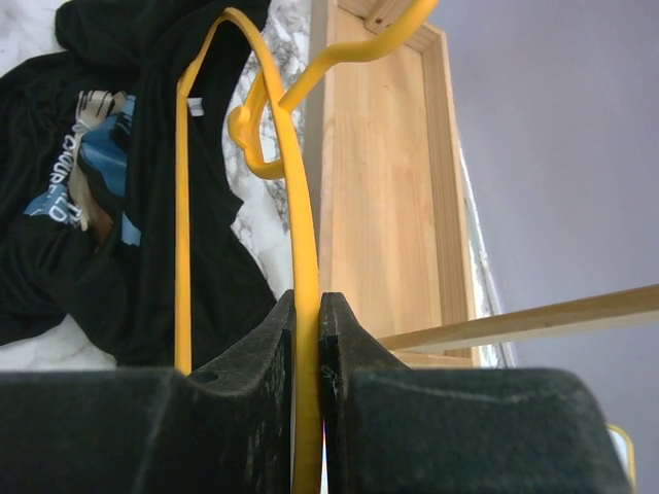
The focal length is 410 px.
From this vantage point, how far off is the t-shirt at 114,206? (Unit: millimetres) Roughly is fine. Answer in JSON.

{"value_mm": 334}

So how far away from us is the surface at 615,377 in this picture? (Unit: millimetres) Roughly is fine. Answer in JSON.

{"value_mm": 515}

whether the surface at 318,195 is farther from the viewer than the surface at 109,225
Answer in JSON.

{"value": true}

